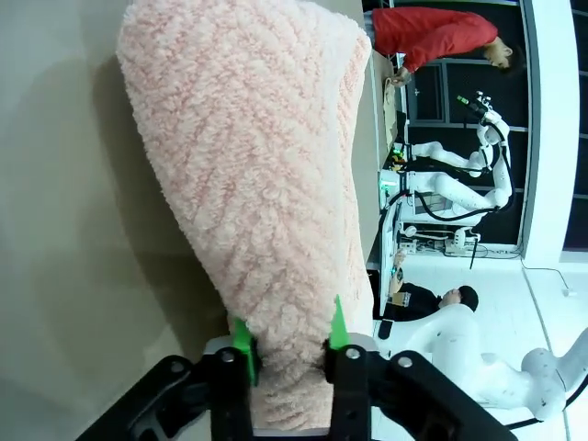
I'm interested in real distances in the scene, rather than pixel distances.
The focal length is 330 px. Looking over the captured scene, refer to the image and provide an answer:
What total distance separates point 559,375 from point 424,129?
380.7cm

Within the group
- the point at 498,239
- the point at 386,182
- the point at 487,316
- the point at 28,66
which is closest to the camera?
the point at 28,66

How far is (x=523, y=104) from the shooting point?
10.803 ft

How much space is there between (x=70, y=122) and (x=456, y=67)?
4.377m

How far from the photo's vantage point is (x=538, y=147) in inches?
125.80

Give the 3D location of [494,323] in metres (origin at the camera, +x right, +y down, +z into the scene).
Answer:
(2.236, 1.090, 3.125)

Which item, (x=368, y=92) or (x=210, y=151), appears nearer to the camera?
(x=210, y=151)

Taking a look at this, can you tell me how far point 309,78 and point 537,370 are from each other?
93.5cm

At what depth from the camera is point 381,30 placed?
1.531 metres

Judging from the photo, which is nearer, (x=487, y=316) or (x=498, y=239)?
(x=487, y=316)

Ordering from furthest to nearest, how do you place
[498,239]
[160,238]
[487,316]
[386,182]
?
1. [498,239]
2. [487,316]
3. [386,182]
4. [160,238]

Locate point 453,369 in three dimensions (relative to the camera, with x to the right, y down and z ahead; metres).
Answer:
(0.336, 0.302, 0.600)

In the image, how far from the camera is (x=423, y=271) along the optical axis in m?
4.340

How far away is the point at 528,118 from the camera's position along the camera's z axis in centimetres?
333.4

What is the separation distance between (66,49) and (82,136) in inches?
1.30

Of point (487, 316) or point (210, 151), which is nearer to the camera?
point (210, 151)

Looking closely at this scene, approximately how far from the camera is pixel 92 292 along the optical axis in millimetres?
106

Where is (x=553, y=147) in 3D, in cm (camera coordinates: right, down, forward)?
(315.1, -94.8, 308.3)

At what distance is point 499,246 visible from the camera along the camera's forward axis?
4.207 metres

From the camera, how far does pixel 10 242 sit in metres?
0.075

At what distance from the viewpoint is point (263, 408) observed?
0.129 meters

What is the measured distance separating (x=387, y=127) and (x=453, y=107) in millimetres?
2616

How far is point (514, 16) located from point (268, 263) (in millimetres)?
4652
